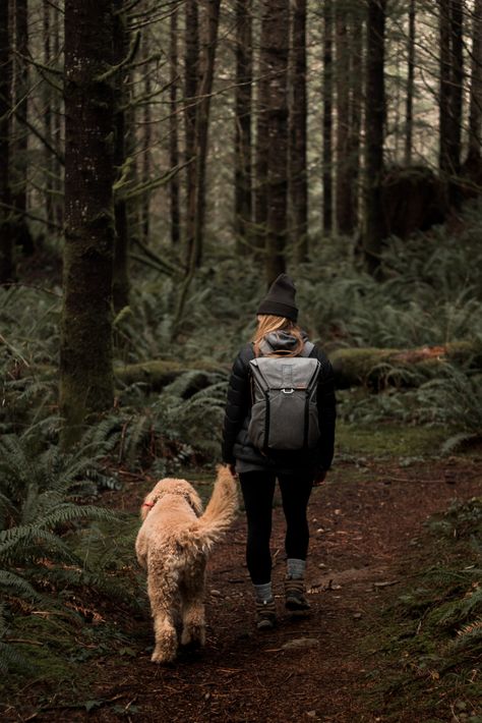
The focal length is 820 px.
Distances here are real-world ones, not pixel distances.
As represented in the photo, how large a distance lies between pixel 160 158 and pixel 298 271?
1822 cm

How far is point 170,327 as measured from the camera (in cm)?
1416

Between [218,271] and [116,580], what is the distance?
687 inches

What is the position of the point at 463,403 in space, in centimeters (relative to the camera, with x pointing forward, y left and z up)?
(1005, -273, -52)

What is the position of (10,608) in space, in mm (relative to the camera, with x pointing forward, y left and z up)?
(4574, 1291, -1382)

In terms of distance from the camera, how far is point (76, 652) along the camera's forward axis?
14.4ft

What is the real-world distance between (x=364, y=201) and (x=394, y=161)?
16.6 ft

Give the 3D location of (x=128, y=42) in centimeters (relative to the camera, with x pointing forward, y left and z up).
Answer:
(1209, 166, 472)

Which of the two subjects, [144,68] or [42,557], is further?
[144,68]

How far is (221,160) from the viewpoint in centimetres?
2914

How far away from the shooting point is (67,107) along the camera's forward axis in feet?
25.8

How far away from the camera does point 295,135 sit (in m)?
22.8

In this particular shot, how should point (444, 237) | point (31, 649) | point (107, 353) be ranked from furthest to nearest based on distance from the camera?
point (444, 237), point (107, 353), point (31, 649)

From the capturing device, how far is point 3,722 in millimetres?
3488

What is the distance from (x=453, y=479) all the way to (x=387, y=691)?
517 cm

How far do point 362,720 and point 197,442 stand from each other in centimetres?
580

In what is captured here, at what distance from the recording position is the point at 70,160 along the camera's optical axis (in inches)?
311

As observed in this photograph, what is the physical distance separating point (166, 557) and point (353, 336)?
10.4 meters

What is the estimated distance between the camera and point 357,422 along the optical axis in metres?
11.3

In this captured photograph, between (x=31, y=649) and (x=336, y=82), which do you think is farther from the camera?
(x=336, y=82)

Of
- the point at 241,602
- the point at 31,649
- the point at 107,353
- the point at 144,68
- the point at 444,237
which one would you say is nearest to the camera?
the point at 31,649

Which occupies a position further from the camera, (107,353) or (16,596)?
(107,353)

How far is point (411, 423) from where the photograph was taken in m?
11.2
